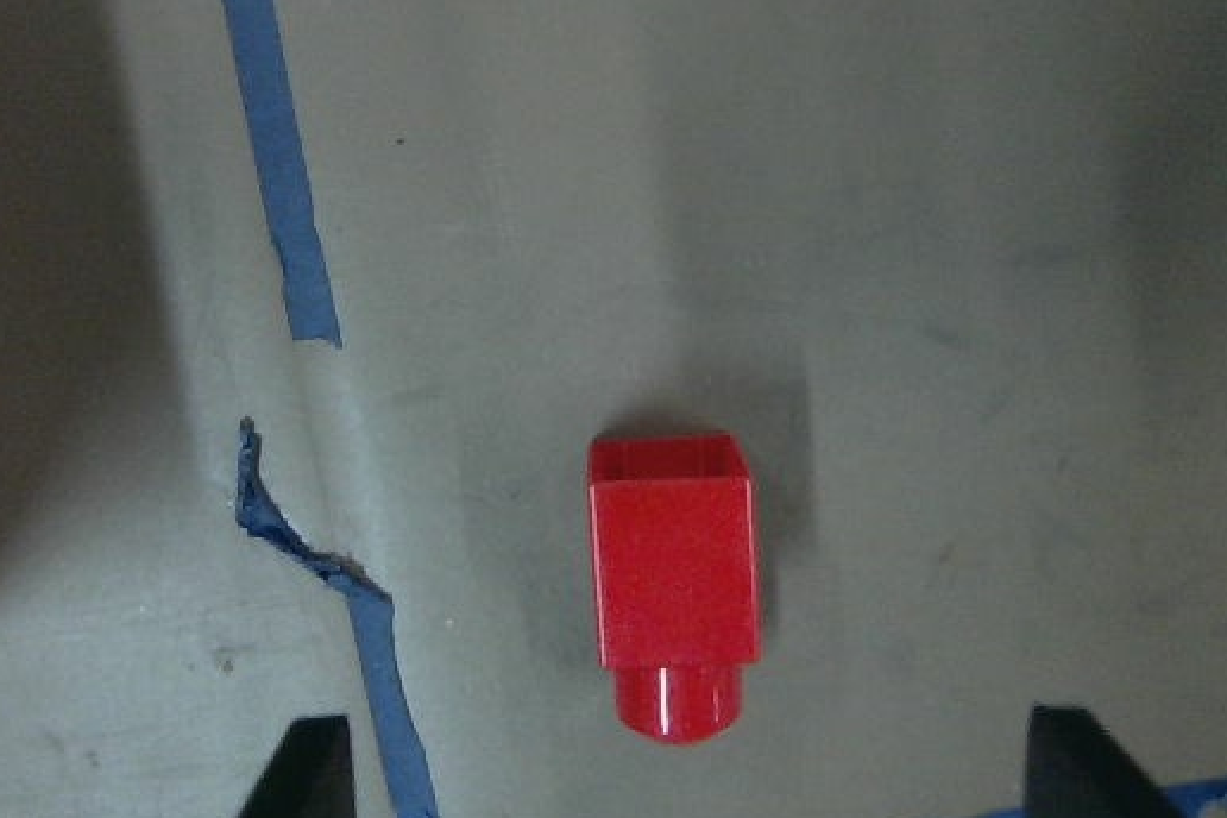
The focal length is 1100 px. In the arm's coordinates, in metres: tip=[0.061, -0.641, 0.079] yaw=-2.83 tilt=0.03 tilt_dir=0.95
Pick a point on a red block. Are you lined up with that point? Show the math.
Red block: pixel (674, 514)
Spot straight below the gripper: (674, 616)
Gap right in the image ≈ 0.000 m
Gap up in the image ≈ 0.020 m
Image right, in the arm's axes = (cos(yaw), sin(yaw)) = (cos(-2.83), sin(-2.83)) = (-0.952, -0.307)
Image up, in the arm's axes = (-sin(yaw), cos(yaw)) = (0.307, -0.952)
Move = gap right × image right + gap up × image up = 0.000 × (-0.952, -0.307) + 0.020 × (0.307, -0.952) = (0.006, -0.019) m
Target = tip + move = (0.061, -0.641) + (0.006, -0.019) = (0.067, -0.660) m
Distance to move = √(0.006² + (-0.019)²) = 0.01992 m
Lined up (within 0.02 m)? 0.01992 < 0.02, so yes
